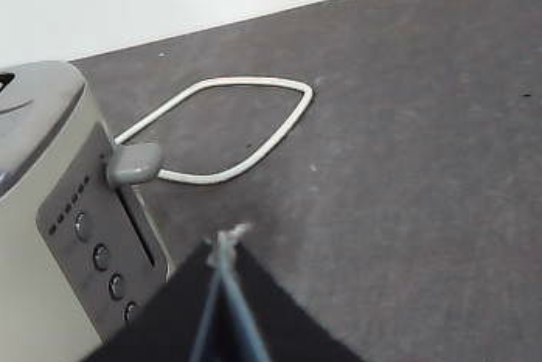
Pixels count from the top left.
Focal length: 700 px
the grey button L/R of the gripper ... Left
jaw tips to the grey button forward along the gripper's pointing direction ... 8.6 in
